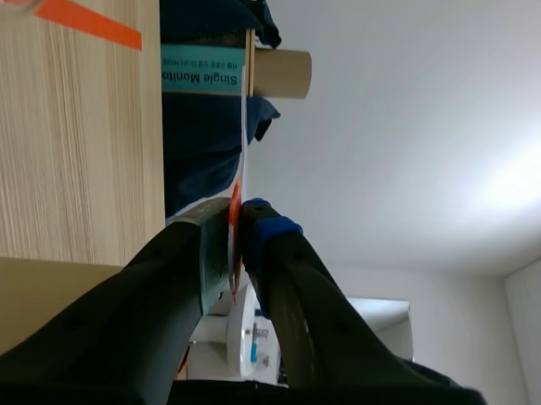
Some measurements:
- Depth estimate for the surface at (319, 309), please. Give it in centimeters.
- Approx. 7.0 cm.
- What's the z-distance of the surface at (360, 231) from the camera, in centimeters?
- Approx. 200.9 cm.
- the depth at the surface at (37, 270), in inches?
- Approx. 6.8 in.
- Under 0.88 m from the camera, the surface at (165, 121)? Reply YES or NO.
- YES.
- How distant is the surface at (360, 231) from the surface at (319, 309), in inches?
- Approx. 78.9 in.
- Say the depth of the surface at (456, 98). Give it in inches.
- Approx. 44.6 in.
